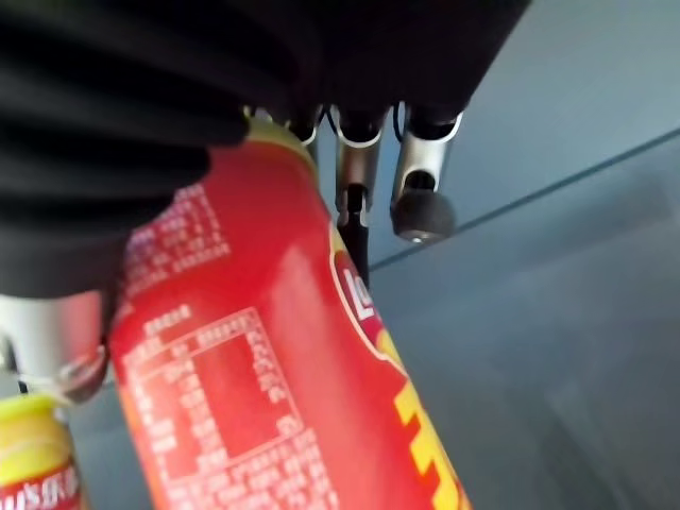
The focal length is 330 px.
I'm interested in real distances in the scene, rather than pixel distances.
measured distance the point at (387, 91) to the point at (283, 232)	38 millimeters
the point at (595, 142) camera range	205 millimeters
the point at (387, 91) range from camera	74 millimeters
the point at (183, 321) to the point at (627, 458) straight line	292 millimeters
